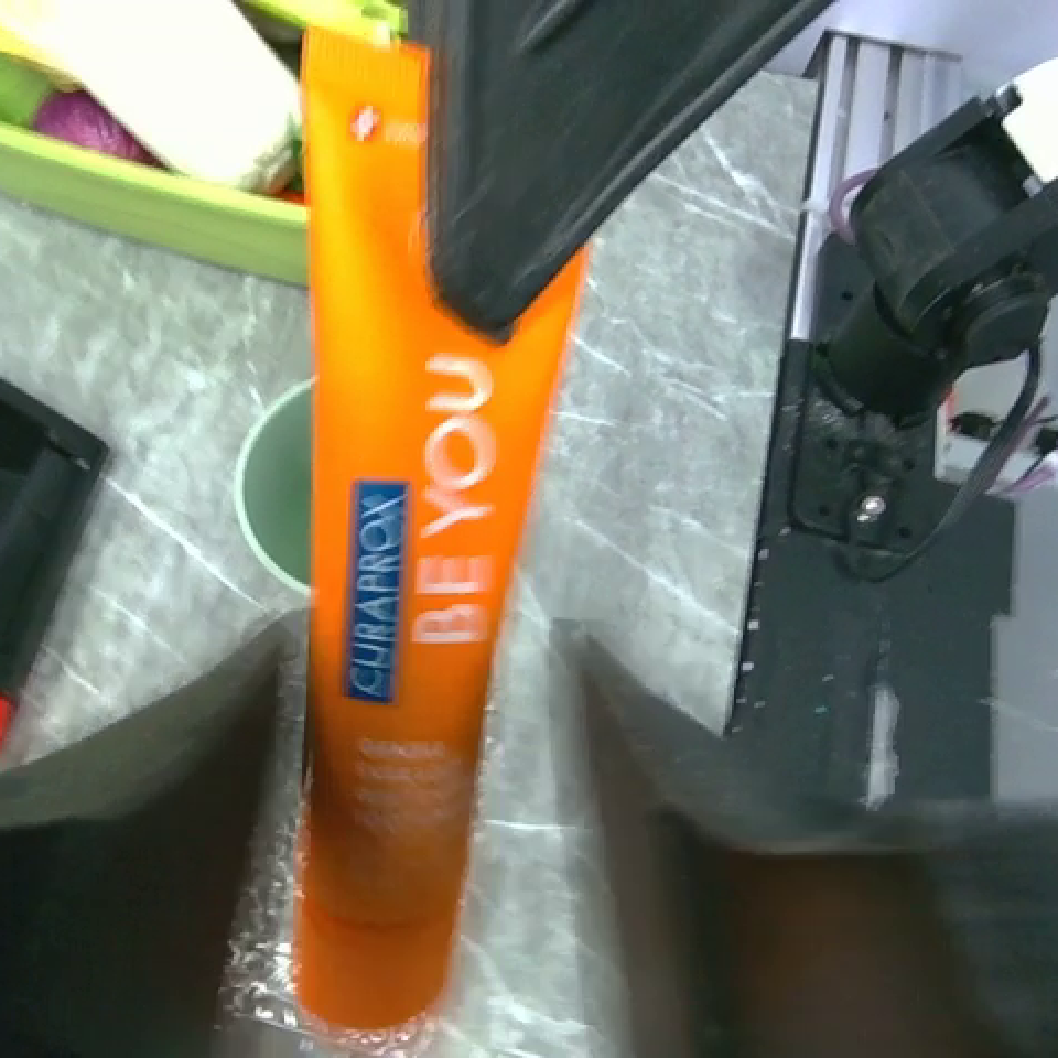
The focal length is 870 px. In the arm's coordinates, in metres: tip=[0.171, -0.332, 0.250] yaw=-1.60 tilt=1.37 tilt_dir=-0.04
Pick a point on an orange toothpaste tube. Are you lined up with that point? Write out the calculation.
Orange toothpaste tube: pixel (428, 408)
Where the gripper would land if it went straight down: (432, 637)
Error right in the image ~ -0.001 m
Error up in the image ~ 0.017 m
Image right, in the arm's axes = (cos(yaw), sin(yaw)) = (cos(-1.60), sin(-1.60)) = (-0.029, -1.000)
Image up, in the arm's axes = (-sin(yaw), cos(yaw)) = (1.000, -0.029)
Move = error right * image right + error up * image up = -0.001 * (-0.029, -1.000) + 0.017 * (1.000, -0.029) = (0.017, 0.001) m
Target = tip + move = (0.171, -0.332) + (0.017, 0.001) = (0.188, -0.331) m
Length of the move = sqrt(0.017**2 + 0.001**2) = 0.017 m
Lined up (within 0.02 m)? 0.017 < 0.02, so yes
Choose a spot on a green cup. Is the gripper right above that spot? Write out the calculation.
Green cup: pixel (276, 457)
Where the gripper would land if it went straight down: (432, 637)
Error right in the image ~ -0.055 m
Error up in the image ~ 0.105 m
Image right, in the arm's axes = (cos(yaw), sin(yaw)) = (cos(-1.60), sin(-1.60)) = (-0.029, -1.000)
Image up, in the arm's axes = (-sin(yaw), cos(yaw)) = (1.000, -0.029)
Move = error right * image right + error up * image up = -0.055 * (-0.029, -1.000) + 0.105 * (1.000, -0.029) = (0.107, 0.052) m
Target = tip + move = (0.171, -0.332) + (0.107, 0.052) = (0.278, -0.280) m
Length of the move = sqrt(0.107**2 + 0.052**2) = 0.119 m
Lined up (within 0.02 m)? 0.119 >= 0.02, so no
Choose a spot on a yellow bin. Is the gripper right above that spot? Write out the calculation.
Yellow bin: pixel (236, 230)
Where the gripper would land if it went straight down: (432, 637)
Error right in the image ~ -0.102 m
Error up in the image ~ 0.272 m
Image right, in the arm's axes = (cos(yaw), sin(yaw)) = (cos(-1.60), sin(-1.60)) = (-0.029, -1.000)
Image up, in the arm's axes = (-sin(yaw), cos(yaw)) = (1.000, -0.029)
Move = error right * image right + error up * image up = -0.102 * (-0.029, -1.000) + 0.272 * (1.000, -0.029) = (0.275, 0.094) m
Target = tip + move = (0.171, -0.332) + (0.275, 0.094) = (0.446, -0.238) m
Length of the move = sqrt(0.275**2 + 0.094**2) = 0.291 m
Lined up (within 0.02 m)? 0.291 >= 0.02, so no
